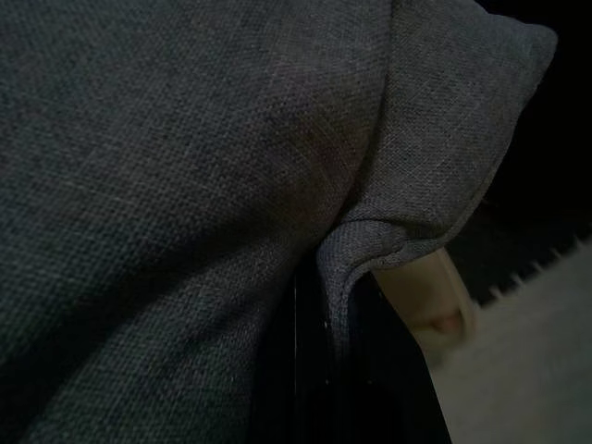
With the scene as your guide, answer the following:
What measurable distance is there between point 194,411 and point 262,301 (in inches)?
0.85

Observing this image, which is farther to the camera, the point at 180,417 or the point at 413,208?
the point at 413,208

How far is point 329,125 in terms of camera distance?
65 mm

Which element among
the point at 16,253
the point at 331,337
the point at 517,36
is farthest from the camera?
the point at 517,36

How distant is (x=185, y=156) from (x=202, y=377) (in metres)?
0.037

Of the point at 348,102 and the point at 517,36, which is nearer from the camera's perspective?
the point at 348,102

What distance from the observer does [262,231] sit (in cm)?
6.5

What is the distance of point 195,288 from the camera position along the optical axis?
61mm

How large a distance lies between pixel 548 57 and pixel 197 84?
4.58 inches

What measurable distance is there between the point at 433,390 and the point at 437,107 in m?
0.062

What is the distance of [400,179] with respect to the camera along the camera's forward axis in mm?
88

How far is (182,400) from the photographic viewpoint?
0.062m

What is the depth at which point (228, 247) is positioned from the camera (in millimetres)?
62

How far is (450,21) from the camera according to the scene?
0.306ft

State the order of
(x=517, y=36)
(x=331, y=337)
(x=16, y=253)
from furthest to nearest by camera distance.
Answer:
(x=517, y=36) → (x=331, y=337) → (x=16, y=253)

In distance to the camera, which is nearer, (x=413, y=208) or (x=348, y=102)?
(x=348, y=102)

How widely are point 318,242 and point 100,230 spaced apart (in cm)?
4.7

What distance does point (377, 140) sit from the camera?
0.281ft

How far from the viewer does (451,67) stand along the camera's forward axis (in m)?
0.090

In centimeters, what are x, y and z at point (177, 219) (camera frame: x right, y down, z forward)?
(-1.8, 0.0, 5.5)

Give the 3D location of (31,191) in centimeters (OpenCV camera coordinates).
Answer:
(-3.7, -0.4, 5.3)

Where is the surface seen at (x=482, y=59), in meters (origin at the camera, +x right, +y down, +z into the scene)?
(0.047, -0.040, 0.094)
